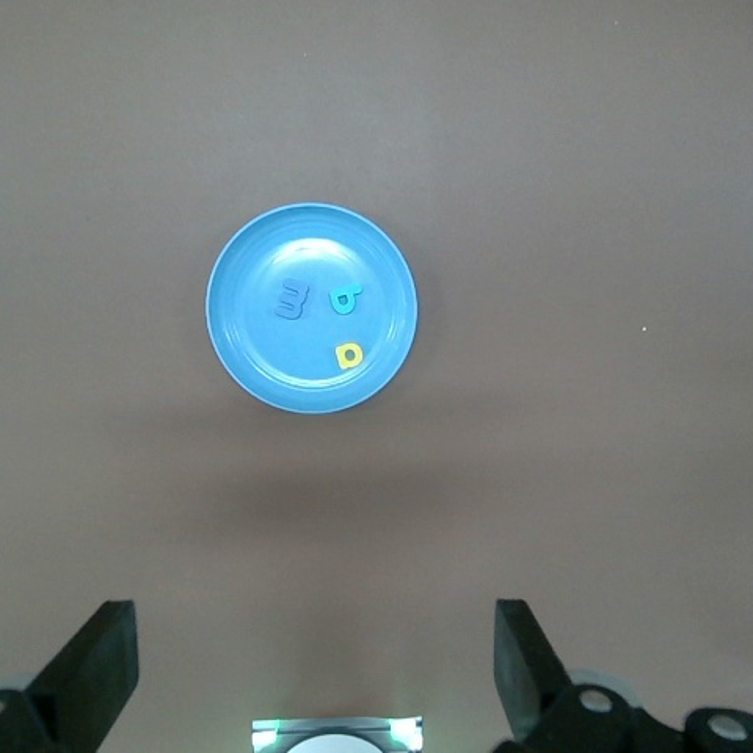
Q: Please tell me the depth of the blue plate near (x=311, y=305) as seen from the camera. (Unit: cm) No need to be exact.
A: 59
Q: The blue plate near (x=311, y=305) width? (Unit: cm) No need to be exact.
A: 20
